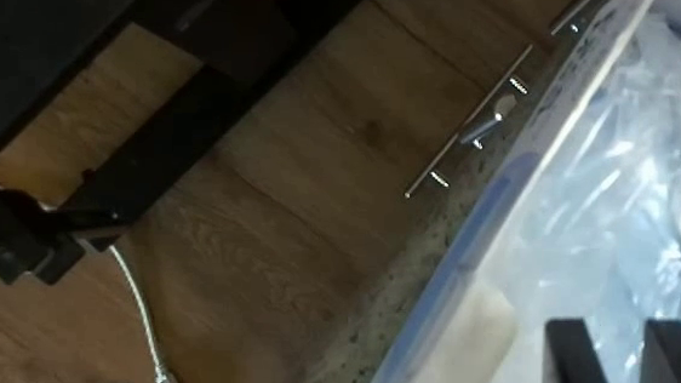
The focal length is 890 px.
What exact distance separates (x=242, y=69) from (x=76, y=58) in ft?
1.843

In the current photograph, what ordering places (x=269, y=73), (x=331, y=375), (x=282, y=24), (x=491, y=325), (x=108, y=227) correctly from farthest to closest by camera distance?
(x=269, y=73), (x=282, y=24), (x=108, y=227), (x=331, y=375), (x=491, y=325)

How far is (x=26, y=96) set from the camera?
32.7 centimetres

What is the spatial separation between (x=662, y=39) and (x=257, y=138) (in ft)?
3.061

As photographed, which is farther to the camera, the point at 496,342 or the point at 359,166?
the point at 359,166

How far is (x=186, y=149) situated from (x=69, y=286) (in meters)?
0.225

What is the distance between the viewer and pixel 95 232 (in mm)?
470

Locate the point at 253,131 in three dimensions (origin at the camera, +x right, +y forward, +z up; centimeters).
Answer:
(-10.1, 110.3, 7.0)

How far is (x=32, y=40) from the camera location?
1.071 ft

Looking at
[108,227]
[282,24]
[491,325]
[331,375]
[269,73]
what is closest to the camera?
[491,325]

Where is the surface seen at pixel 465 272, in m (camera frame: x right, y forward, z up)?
(0.026, 0.179, -0.016)

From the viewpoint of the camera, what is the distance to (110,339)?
1105mm

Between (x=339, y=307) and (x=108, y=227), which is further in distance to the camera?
(x=339, y=307)

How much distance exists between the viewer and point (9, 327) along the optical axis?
3.637ft

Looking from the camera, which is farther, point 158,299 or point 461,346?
point 158,299

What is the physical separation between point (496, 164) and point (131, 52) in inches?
34.40

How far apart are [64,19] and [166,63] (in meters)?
0.773

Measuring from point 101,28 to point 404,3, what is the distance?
802 millimetres

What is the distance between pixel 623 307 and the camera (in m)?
0.195

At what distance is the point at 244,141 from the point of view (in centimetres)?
110.3

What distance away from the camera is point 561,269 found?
179 millimetres

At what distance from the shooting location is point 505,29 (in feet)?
3.572

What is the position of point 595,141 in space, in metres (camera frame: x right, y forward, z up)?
(0.053, 0.180, 0.010)
